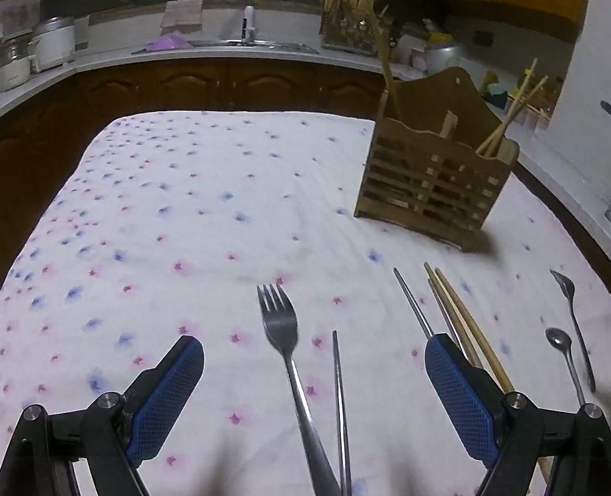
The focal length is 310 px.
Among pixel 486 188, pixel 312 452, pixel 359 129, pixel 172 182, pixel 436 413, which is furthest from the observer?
pixel 359 129

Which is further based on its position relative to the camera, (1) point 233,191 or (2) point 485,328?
(1) point 233,191

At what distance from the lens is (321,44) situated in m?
1.389

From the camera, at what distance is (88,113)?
101.9cm

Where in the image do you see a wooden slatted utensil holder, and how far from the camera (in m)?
[436, 181], 0.283 m

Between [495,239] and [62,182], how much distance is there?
1450mm

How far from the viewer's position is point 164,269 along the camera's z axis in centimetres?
23.7

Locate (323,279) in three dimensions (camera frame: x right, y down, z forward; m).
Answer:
(0.015, 0.026, 0.257)

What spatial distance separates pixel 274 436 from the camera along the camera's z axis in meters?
0.157

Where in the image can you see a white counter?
(3, 102)

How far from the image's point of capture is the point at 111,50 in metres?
1.182

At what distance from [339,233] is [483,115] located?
21.2 centimetres

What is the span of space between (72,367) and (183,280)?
0.380 ft

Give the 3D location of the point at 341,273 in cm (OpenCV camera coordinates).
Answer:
(3.2, 2.2, 26.6)

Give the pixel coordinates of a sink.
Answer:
[232,43]

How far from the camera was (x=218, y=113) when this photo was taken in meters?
0.505

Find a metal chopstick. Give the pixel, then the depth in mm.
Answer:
(341, 425), 168 mm

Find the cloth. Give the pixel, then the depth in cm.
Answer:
(167, 226), 27.6 cm

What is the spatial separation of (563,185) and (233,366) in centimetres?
66.7

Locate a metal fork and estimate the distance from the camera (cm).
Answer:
(294, 375), 19.0 cm

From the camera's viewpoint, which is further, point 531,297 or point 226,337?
point 531,297

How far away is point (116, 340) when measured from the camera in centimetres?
18.3

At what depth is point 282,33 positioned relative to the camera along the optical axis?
54.20 inches
